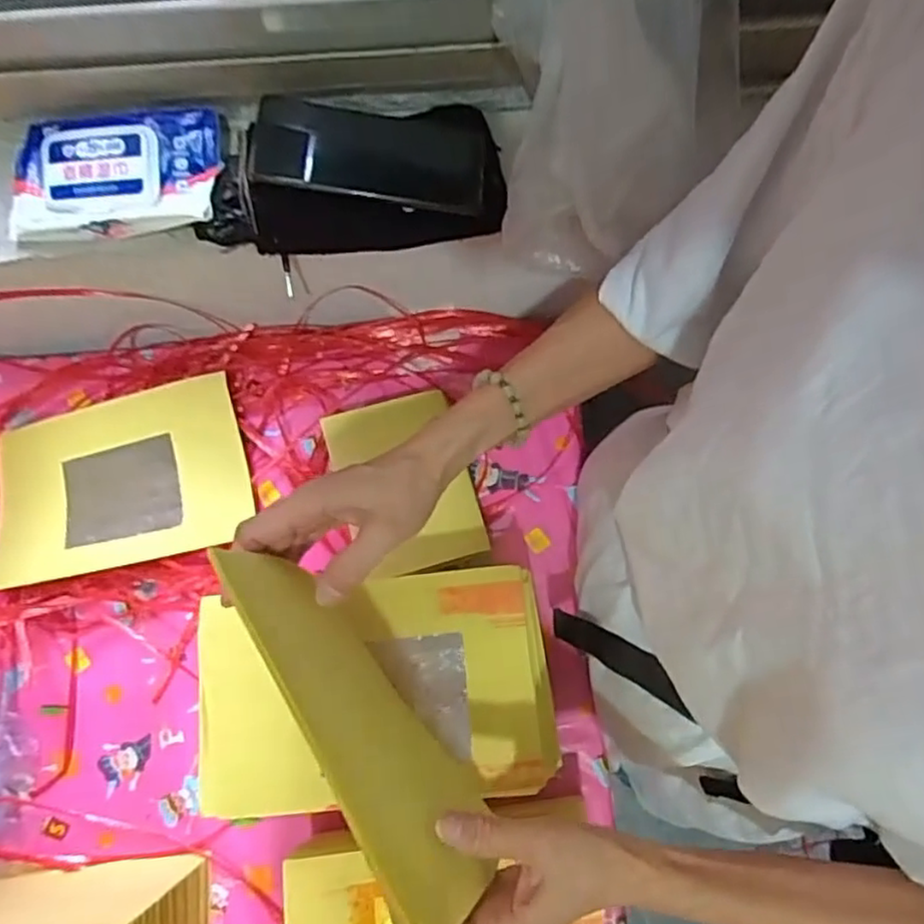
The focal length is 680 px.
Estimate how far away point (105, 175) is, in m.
0.513
